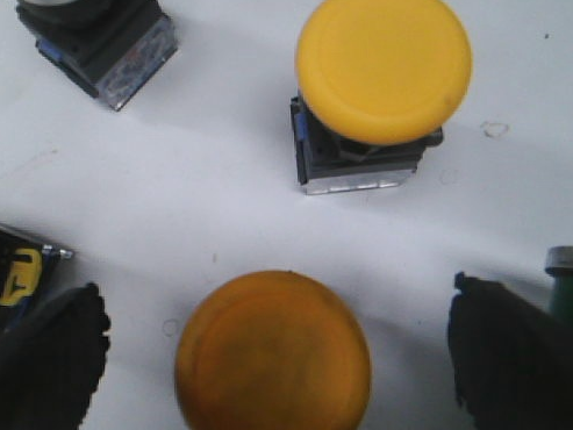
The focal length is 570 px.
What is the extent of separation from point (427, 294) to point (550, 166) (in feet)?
0.199

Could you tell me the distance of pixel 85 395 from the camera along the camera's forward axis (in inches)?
4.09

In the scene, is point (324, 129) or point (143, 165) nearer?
point (324, 129)

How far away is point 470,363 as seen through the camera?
0.353ft

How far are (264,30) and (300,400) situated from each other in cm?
13.9

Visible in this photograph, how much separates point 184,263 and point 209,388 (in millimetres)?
83

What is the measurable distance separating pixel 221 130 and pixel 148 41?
0.038 meters

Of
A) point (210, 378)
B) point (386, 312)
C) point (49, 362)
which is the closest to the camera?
point (49, 362)

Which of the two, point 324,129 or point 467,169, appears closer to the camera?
point 324,129

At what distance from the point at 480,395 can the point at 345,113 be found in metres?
0.060

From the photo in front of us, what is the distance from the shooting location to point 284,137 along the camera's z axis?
0.197m

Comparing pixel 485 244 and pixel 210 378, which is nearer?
pixel 210 378

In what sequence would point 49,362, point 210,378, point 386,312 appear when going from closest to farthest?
point 49,362 < point 210,378 < point 386,312

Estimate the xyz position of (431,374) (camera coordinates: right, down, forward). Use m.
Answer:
(0.045, 0.050, 0.183)

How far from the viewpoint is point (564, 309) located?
4.93 inches

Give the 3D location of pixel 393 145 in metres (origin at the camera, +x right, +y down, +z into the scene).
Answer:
(0.029, -0.019, 0.155)

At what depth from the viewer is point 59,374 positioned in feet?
0.307

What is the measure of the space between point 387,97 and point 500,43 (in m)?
0.105

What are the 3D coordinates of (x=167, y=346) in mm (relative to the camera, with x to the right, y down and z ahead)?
(-38, 42, 184)

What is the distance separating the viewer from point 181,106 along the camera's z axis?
19.9cm

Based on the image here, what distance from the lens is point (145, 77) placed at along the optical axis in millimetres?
198

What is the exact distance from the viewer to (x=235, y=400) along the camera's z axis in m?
0.109

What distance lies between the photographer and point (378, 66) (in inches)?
4.78
